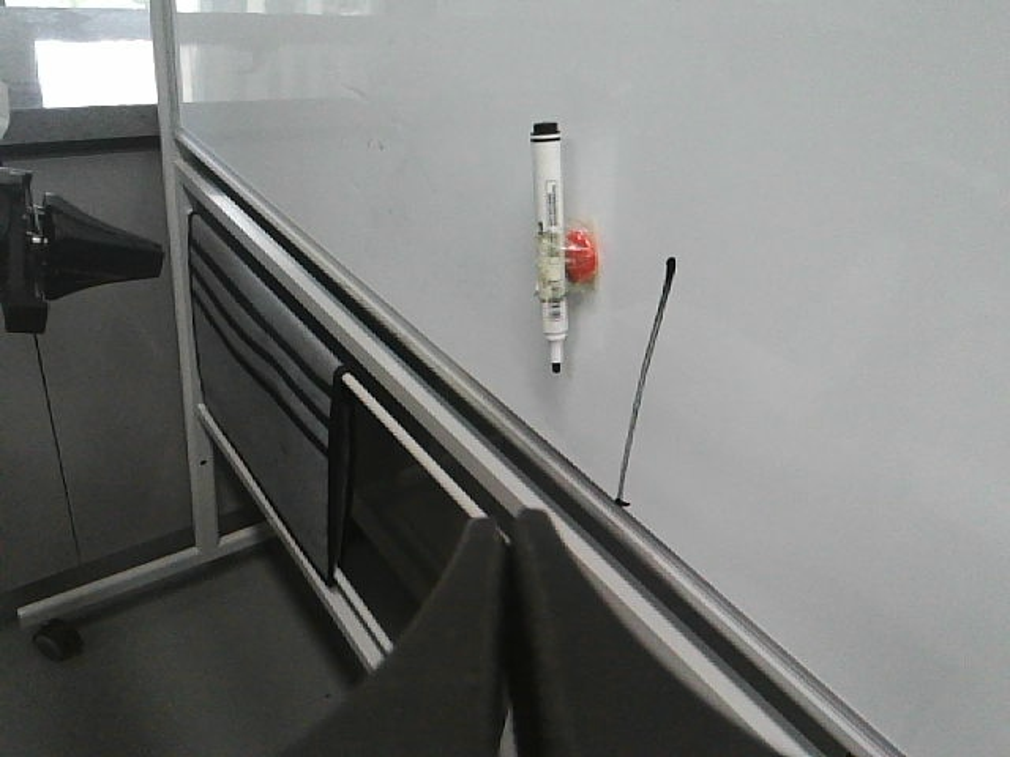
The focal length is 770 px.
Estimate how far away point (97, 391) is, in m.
1.078
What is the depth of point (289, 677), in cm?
123.0
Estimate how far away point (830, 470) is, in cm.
33.6
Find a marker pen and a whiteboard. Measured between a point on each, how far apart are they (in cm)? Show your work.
Marker pen: at (545, 137), depth ≈ 38.7 cm
Whiteboard: at (811, 150), depth ≈ 31.0 cm
Difference across the image ≈ 10.7 cm
Depth difference = 38.7 - 31.0 = 7.7 cm
Distance = √(difference across the image² + depth difference²) = √(10.7² + 7.7²) = 13.2 cm
